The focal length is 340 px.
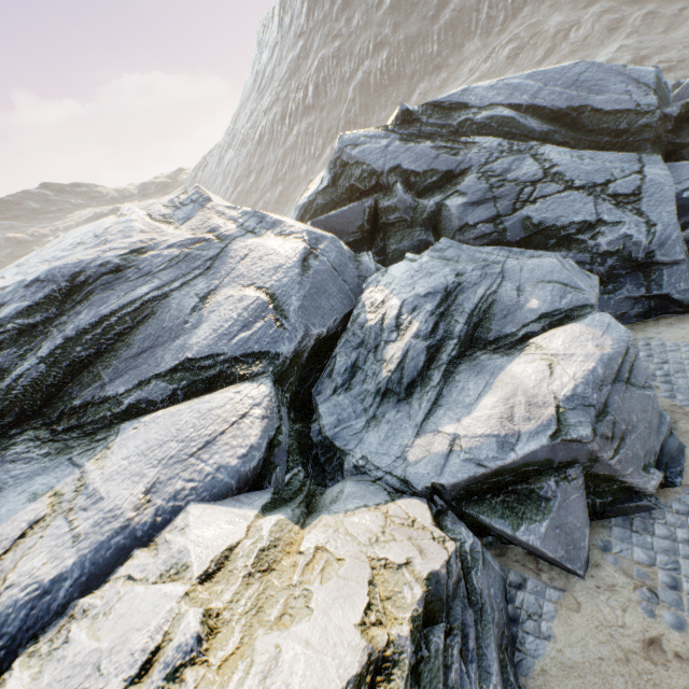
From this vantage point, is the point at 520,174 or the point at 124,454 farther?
the point at 520,174

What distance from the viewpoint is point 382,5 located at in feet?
234

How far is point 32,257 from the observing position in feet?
40.9

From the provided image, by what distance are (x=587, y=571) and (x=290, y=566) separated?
4421 millimetres

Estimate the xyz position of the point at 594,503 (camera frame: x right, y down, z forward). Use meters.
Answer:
(3.99, 2.53, 5.50)

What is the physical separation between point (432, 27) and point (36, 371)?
86431 mm

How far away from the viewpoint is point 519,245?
10.2 metres

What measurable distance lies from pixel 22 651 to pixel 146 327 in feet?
20.0

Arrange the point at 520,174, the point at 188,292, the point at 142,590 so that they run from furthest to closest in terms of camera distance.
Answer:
the point at 520,174 > the point at 188,292 > the point at 142,590

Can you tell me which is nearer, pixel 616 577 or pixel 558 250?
pixel 616 577

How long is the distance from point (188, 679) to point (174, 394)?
5.31 meters

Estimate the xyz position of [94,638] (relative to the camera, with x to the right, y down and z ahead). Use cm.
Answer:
(-230, 271, 317)

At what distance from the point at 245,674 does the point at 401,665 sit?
4.43ft

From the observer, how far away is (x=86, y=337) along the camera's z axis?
8.16 meters

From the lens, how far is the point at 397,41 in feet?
221

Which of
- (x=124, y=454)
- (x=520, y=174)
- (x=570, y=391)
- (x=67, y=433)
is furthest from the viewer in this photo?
(x=520, y=174)

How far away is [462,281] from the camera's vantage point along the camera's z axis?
26.6ft

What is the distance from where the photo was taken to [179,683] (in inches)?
98.3

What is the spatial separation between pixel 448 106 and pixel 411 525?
50.0 ft

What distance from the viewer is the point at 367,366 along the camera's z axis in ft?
25.2

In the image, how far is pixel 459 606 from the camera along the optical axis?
398 centimetres

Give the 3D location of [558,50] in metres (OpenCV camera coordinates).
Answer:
(27.89, -38.43, 44.97)
